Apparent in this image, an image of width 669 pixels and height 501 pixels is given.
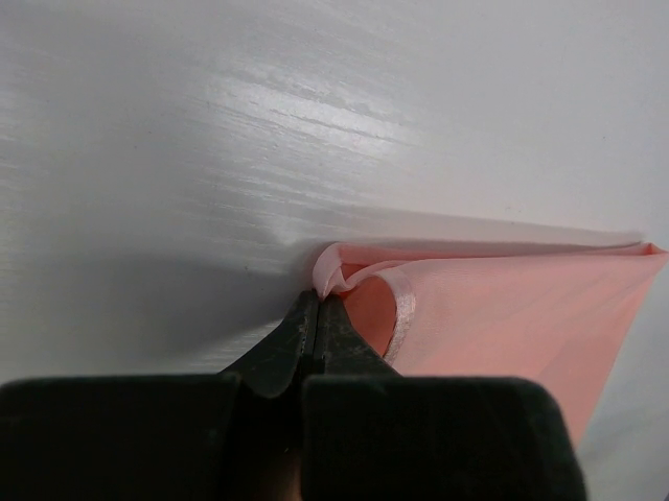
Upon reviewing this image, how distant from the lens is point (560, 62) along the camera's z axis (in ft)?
0.549

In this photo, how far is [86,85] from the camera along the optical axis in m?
0.096

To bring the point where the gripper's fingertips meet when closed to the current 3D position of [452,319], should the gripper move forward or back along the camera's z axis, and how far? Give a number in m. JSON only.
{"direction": "forward", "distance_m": 0.037}

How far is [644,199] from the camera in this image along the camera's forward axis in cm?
24.3

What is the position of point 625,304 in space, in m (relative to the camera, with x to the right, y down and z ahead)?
(0.192, 0.032, 0.270)

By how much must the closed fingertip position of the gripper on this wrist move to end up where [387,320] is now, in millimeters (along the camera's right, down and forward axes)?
(25, 8, 6)

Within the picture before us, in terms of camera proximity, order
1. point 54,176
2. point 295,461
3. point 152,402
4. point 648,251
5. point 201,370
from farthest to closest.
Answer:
point 648,251, point 201,370, point 54,176, point 295,461, point 152,402

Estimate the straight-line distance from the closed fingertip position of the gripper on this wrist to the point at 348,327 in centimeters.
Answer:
4.4

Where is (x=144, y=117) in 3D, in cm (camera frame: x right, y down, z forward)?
(-5.0, -3.6, 10.4)

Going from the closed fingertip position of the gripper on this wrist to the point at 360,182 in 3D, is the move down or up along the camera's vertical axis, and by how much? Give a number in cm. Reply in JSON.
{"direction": "up", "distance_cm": 4.2}

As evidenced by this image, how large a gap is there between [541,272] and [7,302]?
21.5cm

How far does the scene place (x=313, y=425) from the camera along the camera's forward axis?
32 mm

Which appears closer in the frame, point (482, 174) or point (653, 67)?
point (482, 174)

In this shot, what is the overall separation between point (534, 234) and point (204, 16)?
173mm

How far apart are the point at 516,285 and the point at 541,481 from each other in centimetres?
18.7

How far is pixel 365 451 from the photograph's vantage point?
3.0cm

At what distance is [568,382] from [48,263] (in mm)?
308

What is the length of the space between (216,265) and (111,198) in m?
0.036

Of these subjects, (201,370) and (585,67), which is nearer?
(201,370)

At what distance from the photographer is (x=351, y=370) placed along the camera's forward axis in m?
0.079

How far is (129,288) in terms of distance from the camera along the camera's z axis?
119 mm

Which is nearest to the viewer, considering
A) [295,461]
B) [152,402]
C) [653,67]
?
[152,402]

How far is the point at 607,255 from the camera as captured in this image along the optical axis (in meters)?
0.239

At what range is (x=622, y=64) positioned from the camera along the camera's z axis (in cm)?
18.6

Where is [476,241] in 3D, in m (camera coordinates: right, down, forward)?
(0.063, -0.007, 0.184)

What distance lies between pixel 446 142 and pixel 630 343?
271 millimetres

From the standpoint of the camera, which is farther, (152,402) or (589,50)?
(589,50)
